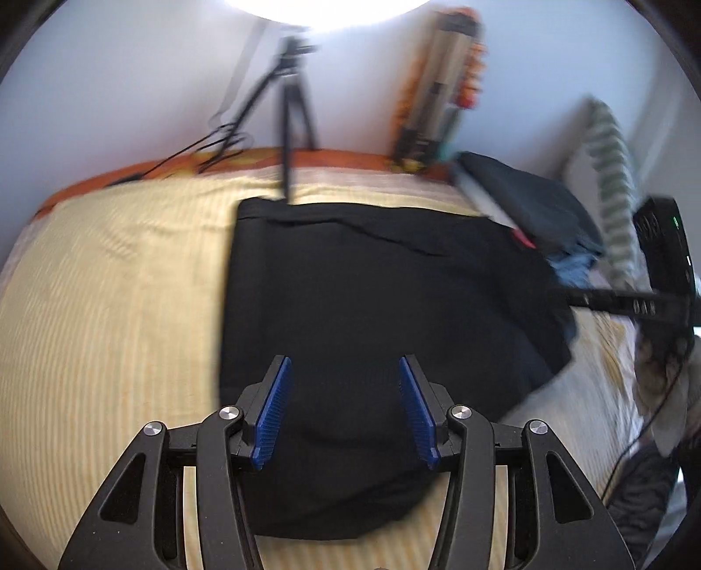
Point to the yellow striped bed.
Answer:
(110, 307)

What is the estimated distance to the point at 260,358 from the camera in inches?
6.27

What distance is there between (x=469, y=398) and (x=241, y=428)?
162 mm

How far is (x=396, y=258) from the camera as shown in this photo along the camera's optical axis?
0.242 metres

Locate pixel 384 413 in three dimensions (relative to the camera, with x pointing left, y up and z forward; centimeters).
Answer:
(-2.4, -7.6, 15.4)

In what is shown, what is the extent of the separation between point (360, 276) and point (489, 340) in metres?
0.124

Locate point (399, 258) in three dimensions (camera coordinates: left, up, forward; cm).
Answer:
(-4.9, 2.9, 24.2)

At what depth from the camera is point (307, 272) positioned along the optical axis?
0.690 ft

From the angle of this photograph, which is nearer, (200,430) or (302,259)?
(200,430)

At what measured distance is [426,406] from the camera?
74mm

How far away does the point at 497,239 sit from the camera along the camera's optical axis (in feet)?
0.970

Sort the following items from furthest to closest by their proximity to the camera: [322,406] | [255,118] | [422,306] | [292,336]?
[255,118] > [422,306] > [292,336] > [322,406]

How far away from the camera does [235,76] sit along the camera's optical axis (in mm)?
260

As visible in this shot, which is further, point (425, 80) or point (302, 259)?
point (425, 80)

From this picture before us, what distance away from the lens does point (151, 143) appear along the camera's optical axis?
11.26 inches

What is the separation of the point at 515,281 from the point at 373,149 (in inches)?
12.93

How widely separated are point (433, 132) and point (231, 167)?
0.986 ft

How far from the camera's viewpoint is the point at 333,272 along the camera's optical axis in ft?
0.706
